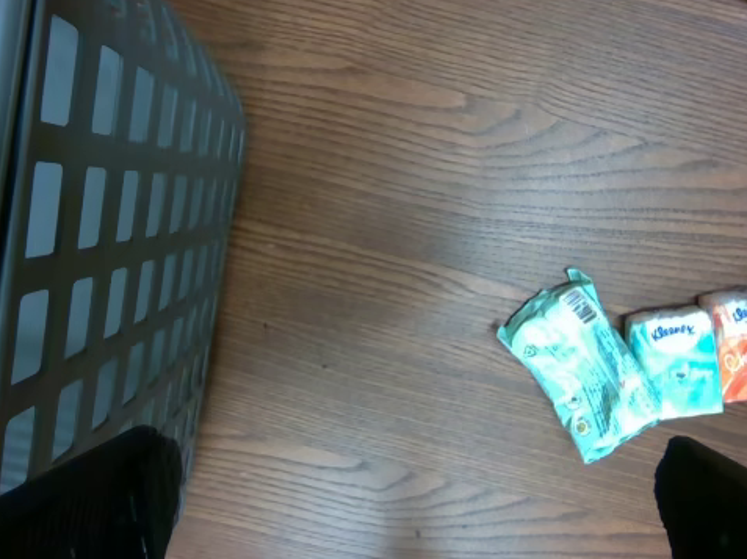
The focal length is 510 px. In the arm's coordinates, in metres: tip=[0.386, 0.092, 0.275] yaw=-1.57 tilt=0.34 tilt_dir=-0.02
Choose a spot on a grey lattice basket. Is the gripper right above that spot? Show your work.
Grey lattice basket: pixel (127, 135)
Going straight down, the gripper lands at: (411, 279)
Gap right in the image: about -0.097 m
Gap up in the image: about 0.072 m
Image right, in the arm's axes = (cos(yaw), sin(yaw)) = (cos(-1.57), sin(-1.57)) = (0.001, -1.000)
Image up, in the arm's axes = (-sin(yaw), cos(yaw)) = (1.000, 0.001)
Move = gap right * image right + gap up * image up = -0.097 * (0.001, -1.000) + 0.072 * (1.000, 0.001) = (0.072, 0.097) m
New position = tip + move = (0.386, 0.092) + (0.072, 0.097) = (0.458, 0.189) m
Distance to move = sqrt(0.072^2 + 0.097^2) = 0.121 m
Lined up (within 0.02 m)? 0.121 >= 0.02, so no
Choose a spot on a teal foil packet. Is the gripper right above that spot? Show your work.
Teal foil packet: pixel (559, 337)
Going straight down, the gripper lands at: (411, 279)
Gap right in the image: about 0.105 m
Gap up in the image: about -0.037 m
Image right, in the arm's axes = (cos(yaw), sin(yaw)) = (cos(-1.57), sin(-1.57)) = (0.001, -1.000)
Image up, in the arm's axes = (-sin(yaw), cos(yaw)) = (1.000, 0.001)
Move = gap right * image right + gap up * image up = 0.105 * (0.001, -1.000) + (-0.037) * (1.000, 0.001) = (-0.037, -0.105) m
New position = tip + move = (0.386, 0.092) + (-0.037, -0.105) = (0.349, -0.013) m
Distance to move = sqrt((-0.037)^2 + (-0.105)^2) = 0.111 m
Lined up (within 0.02 m)? 0.111 >= 0.02, so no
